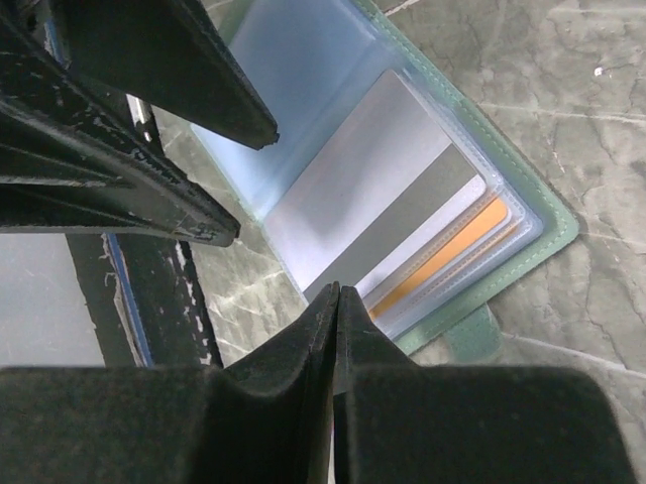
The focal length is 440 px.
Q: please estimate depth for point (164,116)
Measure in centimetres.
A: Close to 23.9 centimetres.
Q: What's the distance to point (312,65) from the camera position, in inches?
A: Around 6.5 inches.
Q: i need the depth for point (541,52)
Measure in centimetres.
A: 12.9 centimetres or so.
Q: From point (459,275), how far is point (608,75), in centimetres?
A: Straight line: 7.3 centimetres.
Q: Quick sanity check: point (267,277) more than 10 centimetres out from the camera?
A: yes
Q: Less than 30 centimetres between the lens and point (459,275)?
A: yes
